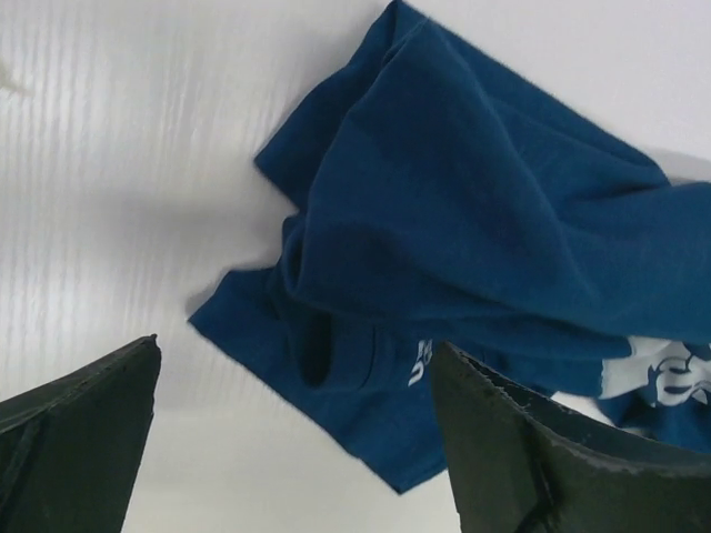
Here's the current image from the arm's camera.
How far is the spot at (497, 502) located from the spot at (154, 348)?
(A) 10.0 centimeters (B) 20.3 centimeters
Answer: (A) 10.0 centimeters
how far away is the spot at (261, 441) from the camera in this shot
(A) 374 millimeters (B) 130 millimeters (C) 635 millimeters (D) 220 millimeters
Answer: (D) 220 millimeters
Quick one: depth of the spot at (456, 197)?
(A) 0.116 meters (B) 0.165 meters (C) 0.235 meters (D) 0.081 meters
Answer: (B) 0.165 meters
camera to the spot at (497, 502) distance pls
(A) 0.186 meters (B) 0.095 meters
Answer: (B) 0.095 meters
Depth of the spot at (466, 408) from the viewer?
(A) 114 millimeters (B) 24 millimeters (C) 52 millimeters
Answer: (A) 114 millimeters
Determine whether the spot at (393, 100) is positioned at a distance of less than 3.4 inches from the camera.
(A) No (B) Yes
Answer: (A) No
